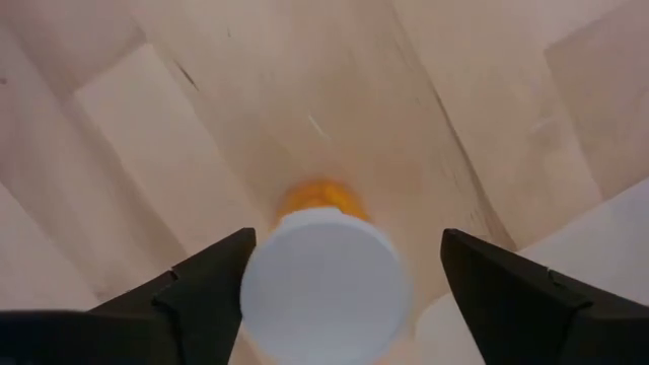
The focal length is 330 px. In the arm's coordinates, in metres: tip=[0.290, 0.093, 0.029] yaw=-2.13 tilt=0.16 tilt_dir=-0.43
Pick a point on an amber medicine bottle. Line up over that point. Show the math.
Amber medicine bottle: at (325, 289)
Where the gripper would land: (354, 240)
Offset right in the image ≈ -0.010 m
Offset up in the image ≈ 0.003 m
Image right, in the arm's axes = (cos(yaw), sin(yaw)) = (cos(-2.13), sin(-2.13)) = (-0.531, -0.848)
Image up, in the arm's axes = (-sin(yaw), cos(yaw)) = (0.848, -0.531)
Move = offset right × image right + offset up × image up = -0.010 × (-0.531, -0.848) + 0.003 × (0.848, -0.531) = (0.008, 0.007) m
New position = tip + move = (0.290, 0.093) + (0.008, 0.007) = (0.298, 0.100) m
Length of the move = √(0.008² + 0.007²) = 0.011 m
Already lined up (within 0.02 m)? 0.011 < 0.02, so yes
